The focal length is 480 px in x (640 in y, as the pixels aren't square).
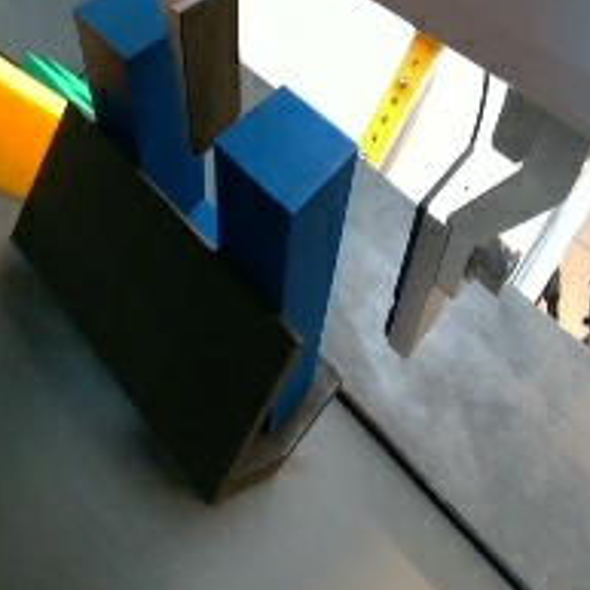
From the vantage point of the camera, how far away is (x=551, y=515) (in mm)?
349

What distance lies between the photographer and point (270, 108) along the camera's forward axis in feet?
0.468

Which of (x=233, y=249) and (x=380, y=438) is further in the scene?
(x=380, y=438)

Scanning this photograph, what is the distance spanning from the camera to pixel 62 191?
18.0 centimetres

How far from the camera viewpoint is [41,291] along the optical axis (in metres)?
0.172

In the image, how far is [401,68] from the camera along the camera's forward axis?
0.568m

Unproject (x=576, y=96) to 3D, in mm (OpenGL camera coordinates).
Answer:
(37, 20, -66)

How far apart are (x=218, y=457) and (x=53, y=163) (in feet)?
0.358

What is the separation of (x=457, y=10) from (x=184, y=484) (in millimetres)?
122

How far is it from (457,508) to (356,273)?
0.560 feet

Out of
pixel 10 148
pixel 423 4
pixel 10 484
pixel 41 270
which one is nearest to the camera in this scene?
pixel 423 4

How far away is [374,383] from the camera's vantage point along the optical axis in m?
0.380

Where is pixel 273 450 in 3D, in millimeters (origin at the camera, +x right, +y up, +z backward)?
(-9, -47, -192)

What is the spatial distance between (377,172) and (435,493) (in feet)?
0.850

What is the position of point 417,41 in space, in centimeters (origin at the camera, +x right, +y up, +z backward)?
(14.1, 22.1, -56.7)

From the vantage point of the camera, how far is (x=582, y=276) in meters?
4.587

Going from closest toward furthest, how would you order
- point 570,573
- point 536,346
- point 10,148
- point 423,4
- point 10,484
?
point 423,4 < point 10,484 < point 10,148 < point 570,573 < point 536,346

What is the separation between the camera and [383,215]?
1.570 ft

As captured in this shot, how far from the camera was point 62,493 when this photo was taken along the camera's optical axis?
10.9 cm

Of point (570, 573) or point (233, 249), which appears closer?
point (233, 249)

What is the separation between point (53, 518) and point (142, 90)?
10.5cm

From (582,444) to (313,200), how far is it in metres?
0.353

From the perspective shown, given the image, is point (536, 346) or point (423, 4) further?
point (536, 346)
